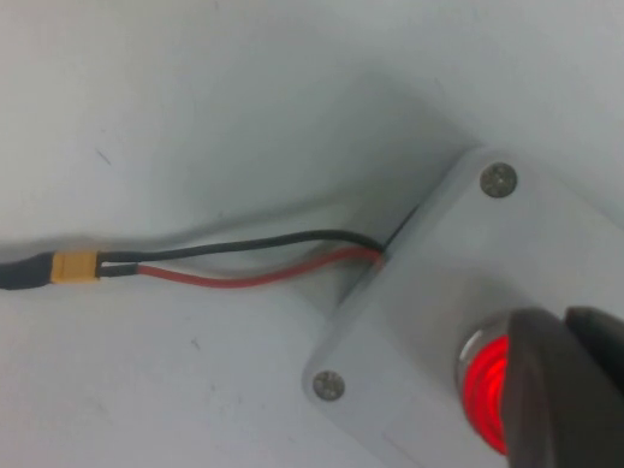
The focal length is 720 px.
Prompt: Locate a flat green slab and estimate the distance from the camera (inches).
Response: I can't see the flat green slab here.

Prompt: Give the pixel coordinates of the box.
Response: (409, 315)

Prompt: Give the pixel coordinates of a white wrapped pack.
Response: This photo doesn't show any white wrapped pack.

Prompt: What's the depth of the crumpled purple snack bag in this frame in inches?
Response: I don't see a crumpled purple snack bag.

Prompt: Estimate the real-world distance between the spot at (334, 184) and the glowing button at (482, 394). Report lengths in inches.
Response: 4.0 in

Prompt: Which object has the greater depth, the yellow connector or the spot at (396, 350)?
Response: The yellow connector

